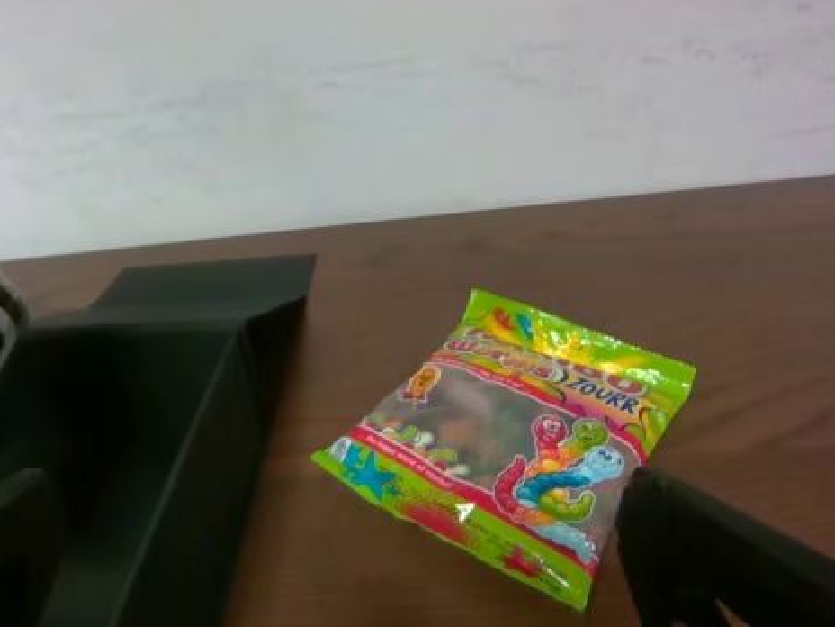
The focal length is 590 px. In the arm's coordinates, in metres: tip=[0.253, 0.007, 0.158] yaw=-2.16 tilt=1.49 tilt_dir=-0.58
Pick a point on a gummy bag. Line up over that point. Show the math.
Gummy bag: at (493, 453)
Going straight down, the gripper lands: below the picture
Offset right in the picture ≈ 0.059 m
Offset up in the picture ≈ 0.150 m
Picture right, in the arm's axes = (cos(yaw), sin(yaw)) = (cos(-2.16), sin(-2.16)) = (-0.556, -0.831)
Picture up, in the arm's axes = (-sin(yaw), cos(yaw)) = (0.831, -0.556)
Move = offset right · picture right + offset up · picture up = 0.059 · (-0.556, -0.831) + 0.150 · (0.831, -0.556) = (0.092, -0.132) m
New position = tip + move = (0.253, 0.007) + (0.092, -0.132) = (0.345, -0.125) m
Distance to move = √(0.092² + (-0.132)²) = 0.161 m
Already lined up (within 0.02 m)? 0.161 ≥ 0.02, so no
